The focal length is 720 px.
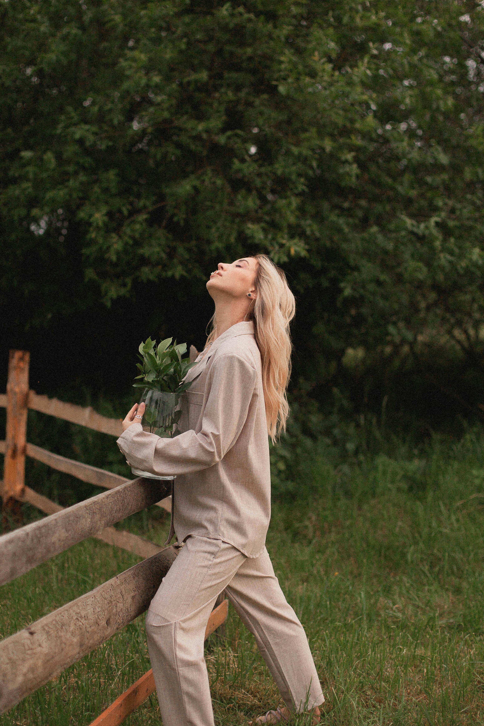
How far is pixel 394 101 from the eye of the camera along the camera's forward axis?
5.94m

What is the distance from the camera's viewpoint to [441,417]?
8950mm

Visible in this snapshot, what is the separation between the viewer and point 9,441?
17.6 feet

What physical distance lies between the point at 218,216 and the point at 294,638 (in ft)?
11.0

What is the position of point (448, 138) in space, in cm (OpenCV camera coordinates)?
(188, -206, 662)

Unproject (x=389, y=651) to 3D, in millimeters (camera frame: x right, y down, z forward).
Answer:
(713, 1393, 3562)

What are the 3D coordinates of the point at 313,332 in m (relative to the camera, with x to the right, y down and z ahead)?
(0.72, -0.31, 7.33)

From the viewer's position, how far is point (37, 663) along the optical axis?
2020 mm

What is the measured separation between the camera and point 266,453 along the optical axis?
266 centimetres

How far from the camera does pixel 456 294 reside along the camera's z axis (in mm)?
8528

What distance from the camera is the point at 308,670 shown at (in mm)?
2788

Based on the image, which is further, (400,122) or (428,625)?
(400,122)

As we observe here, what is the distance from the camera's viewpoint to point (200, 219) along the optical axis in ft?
17.6

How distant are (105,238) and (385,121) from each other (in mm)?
2690

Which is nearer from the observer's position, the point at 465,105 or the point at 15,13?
the point at 15,13

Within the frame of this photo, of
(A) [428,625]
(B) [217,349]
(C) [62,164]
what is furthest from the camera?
(C) [62,164]

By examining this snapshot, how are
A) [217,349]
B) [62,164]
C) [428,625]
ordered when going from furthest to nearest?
[62,164] > [428,625] > [217,349]

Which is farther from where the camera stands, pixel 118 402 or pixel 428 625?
pixel 118 402

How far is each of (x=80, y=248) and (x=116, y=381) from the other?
4.77ft

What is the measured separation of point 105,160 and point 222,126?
1.05 meters

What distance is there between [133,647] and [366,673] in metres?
1.05

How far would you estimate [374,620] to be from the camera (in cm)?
405

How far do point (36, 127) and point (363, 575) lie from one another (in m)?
4.21
